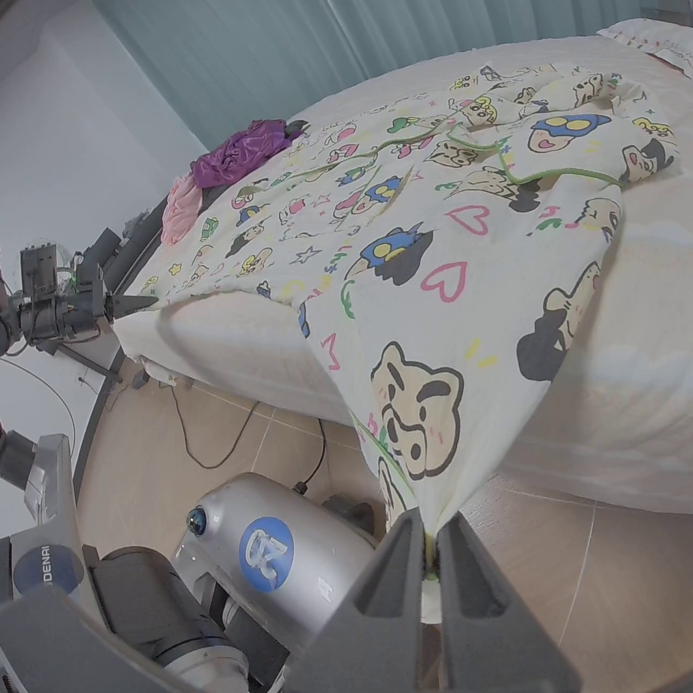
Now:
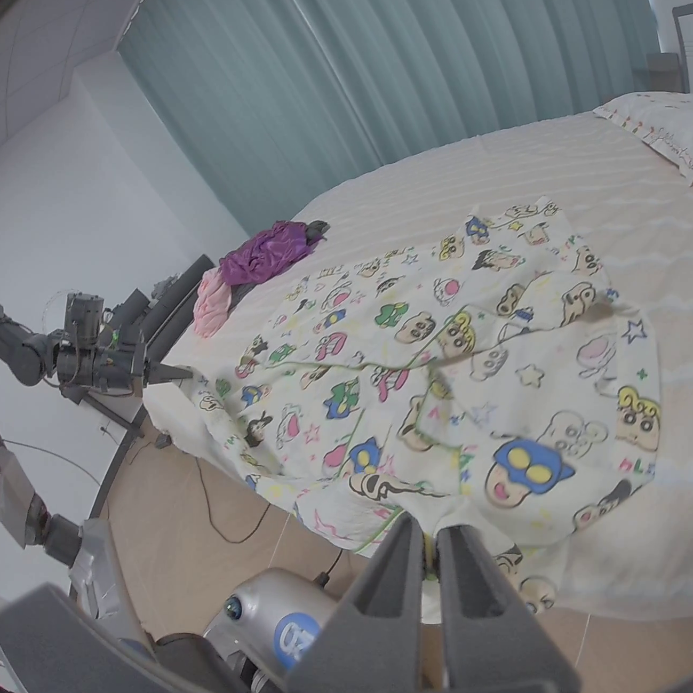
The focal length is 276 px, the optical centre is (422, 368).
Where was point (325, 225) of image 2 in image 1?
[305, 124]
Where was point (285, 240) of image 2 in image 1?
[262, 135]
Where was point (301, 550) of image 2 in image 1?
[278, 466]
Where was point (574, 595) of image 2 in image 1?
[643, 391]
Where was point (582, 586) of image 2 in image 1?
[654, 372]
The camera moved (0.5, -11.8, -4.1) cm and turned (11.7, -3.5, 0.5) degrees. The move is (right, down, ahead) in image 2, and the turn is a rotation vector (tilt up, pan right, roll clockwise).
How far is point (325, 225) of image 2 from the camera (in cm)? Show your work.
Match in image 1: (305, 124)
Lens distortion: too large to triangulate
Depth ≈ 79.6 cm
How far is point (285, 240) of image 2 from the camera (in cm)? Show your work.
Match in image 1: (262, 135)
Lens distortion: too large to triangulate
Depth ≈ 68.9 cm
